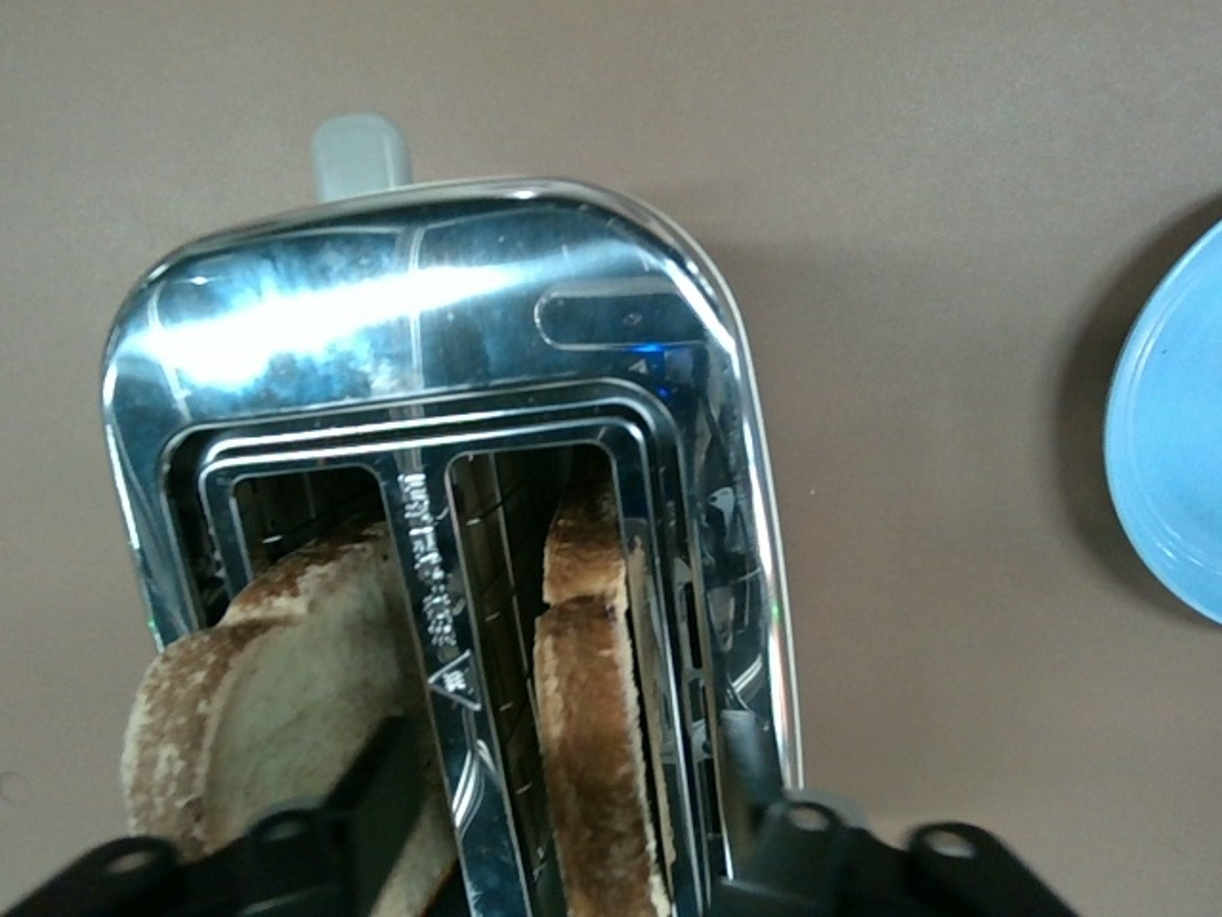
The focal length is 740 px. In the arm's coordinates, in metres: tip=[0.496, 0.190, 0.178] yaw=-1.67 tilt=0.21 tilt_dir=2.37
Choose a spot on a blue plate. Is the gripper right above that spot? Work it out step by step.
Blue plate: at (1165, 402)
Spot straight below the gripper: (570, 746)
Gap right in the image ~ 0.213 m
Gap up in the image ~ 0.047 m
Image right, in the arm's axes = (cos(yaw), sin(yaw)) = (cos(-1.67), sin(-1.67)) = (-0.099, -0.995)
Image up, in the arm's axes = (-sin(yaw), cos(yaw)) = (0.995, -0.099)
Move = gap right * image right + gap up * image up = 0.213 * (-0.099, -0.995) + 0.047 * (0.995, -0.099) = (0.026, -0.217) m
New position = tip + move = (0.496, 0.190) + (0.026, -0.217) = (0.522, -0.027) m
Distance to move = sqrt(0.026**2 + (-0.217)**2) = 0.219 m
Lined up (within 0.02 m)? 0.219 >= 0.02, so no
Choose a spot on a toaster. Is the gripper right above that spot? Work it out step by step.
Toaster: at (409, 354)
Spot straight below the gripper: (570, 746)
Gap right in the image ~ -0.032 m
Gap up in the image ~ 0.086 m
Image right, in the arm's axes = (cos(yaw), sin(yaw)) = (cos(-1.67), sin(-1.67)) = (-0.099, -0.995)
Image up, in the arm's axes = (-sin(yaw), cos(yaw)) = (0.995, -0.099)
Move = gap right * image right + gap up * image up = -0.032 * (-0.099, -0.995) + 0.086 * (0.995, -0.099) = (0.089, 0.023) m
New position = tip + move = (0.496, 0.190) + (0.089, 0.023) = (0.585, 0.213) m
Distance to move = sqrt(0.089**2 + 0.023**2) = 0.092 m
Lined up (within 0.02 m)? 0.092 >= 0.02, so no
